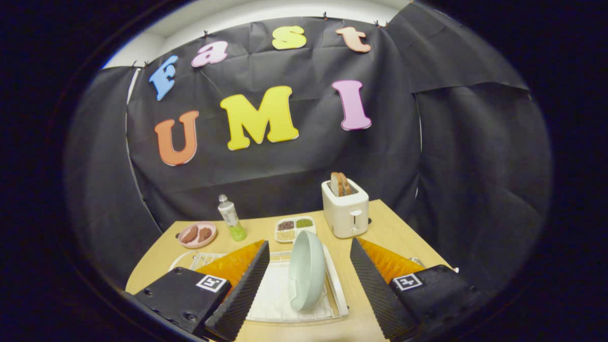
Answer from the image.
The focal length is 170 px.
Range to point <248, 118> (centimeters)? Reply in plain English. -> Point <248, 118> is at a depth of 73.5 centimeters.
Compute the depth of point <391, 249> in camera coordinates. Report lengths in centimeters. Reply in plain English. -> From where the picture was taken, point <391, 249> is about 40.7 centimeters away.
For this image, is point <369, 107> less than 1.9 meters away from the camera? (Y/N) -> Y
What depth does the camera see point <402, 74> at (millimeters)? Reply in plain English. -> The camera sees point <402, 74> at a depth of 714 millimeters.
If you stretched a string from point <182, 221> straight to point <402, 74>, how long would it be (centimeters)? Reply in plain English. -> From point <182, 221> to point <402, 74> it is 168.9 centimeters.
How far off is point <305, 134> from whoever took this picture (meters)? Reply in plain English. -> In this image, the depth of point <305, 134> is roughly 0.786 meters.
